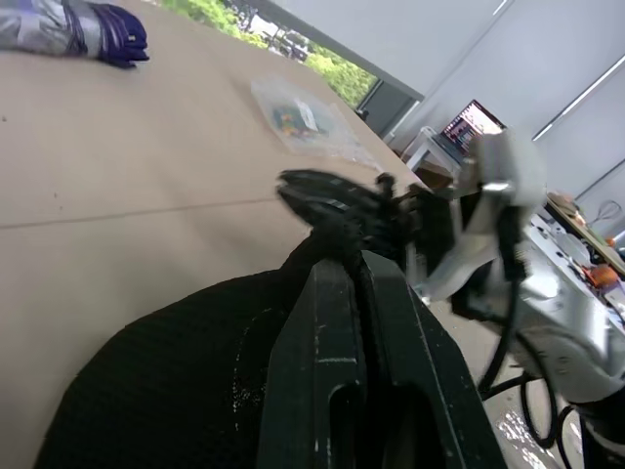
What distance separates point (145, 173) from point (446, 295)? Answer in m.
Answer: 0.22 meters
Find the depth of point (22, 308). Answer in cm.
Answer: 17 centimeters
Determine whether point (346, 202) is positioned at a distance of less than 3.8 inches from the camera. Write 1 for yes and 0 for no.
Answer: 0
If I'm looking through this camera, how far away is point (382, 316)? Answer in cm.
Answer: 7 centimeters
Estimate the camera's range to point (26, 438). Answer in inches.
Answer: 5 inches
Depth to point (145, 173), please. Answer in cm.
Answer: 28 centimeters
